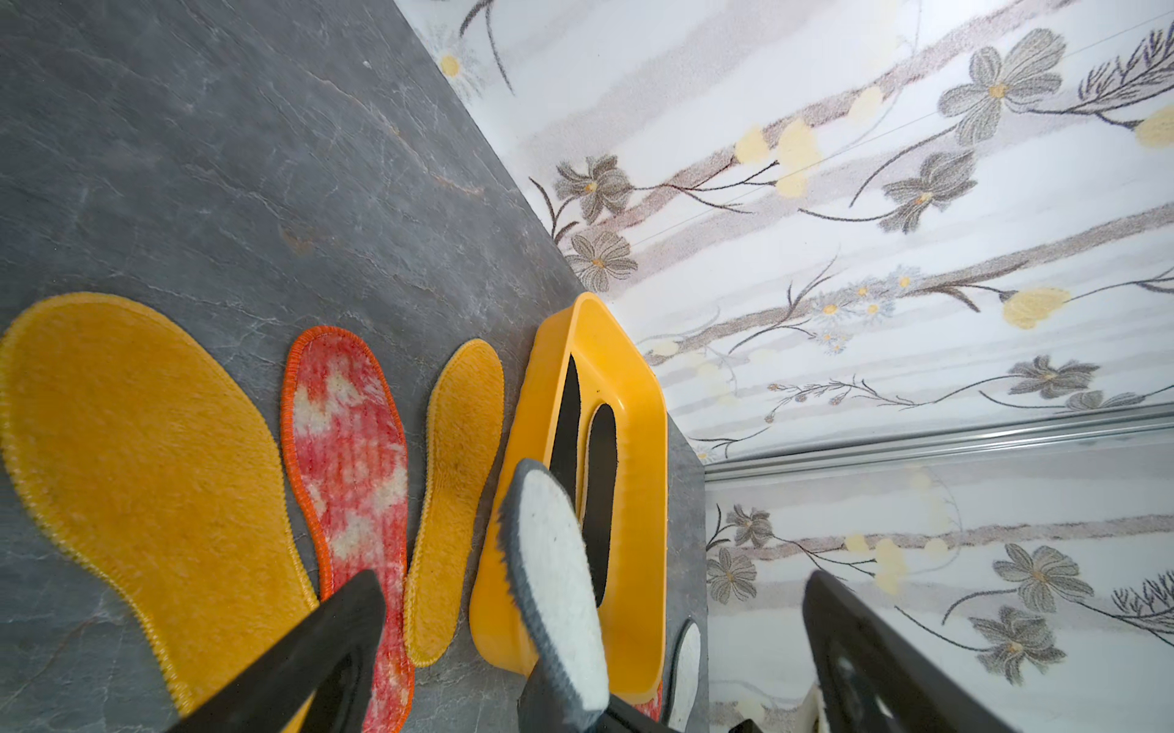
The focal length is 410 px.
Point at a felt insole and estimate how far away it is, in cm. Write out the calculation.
Pixel: (344, 446)
Endpoints: (311, 329), (413, 692)
Apparent size = √((413 − 311)² + (692 − 329)²) = 377 px
Physical size ≈ 22.6 cm
Distance from the camera = focal length × physical size ÷ apparent size = 410 × 22.6 ÷ 377 = 24.6 cm
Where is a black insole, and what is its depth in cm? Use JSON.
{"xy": [601, 438], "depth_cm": 52.9}
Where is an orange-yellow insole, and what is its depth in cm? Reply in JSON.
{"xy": [466, 403], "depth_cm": 35.2}
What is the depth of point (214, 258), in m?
0.223
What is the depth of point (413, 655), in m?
0.264
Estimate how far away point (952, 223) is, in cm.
52.2
